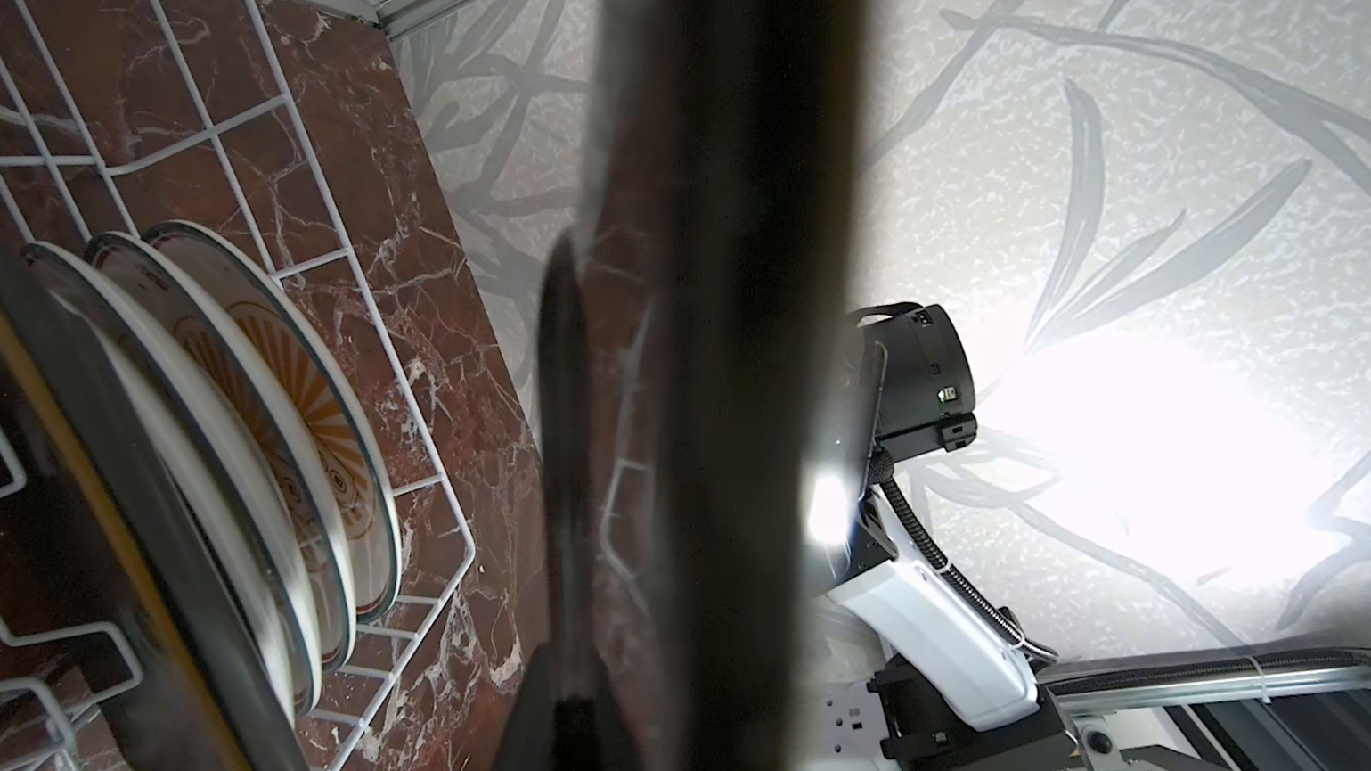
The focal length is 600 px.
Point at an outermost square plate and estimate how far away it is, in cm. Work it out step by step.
Location: (269, 318)
Edges: (197, 224), (399, 581)
Apparent span = √((399 - 197)² + (581 - 224)²) = 410 px
Actual span ≈ 16.0 cm
Distance from the camera = focal length · actual span / apparent span = 600 · 16.0 / 410 = 23.4 cm
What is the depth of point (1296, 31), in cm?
59.0
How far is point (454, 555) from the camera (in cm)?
56.6
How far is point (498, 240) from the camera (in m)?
0.803
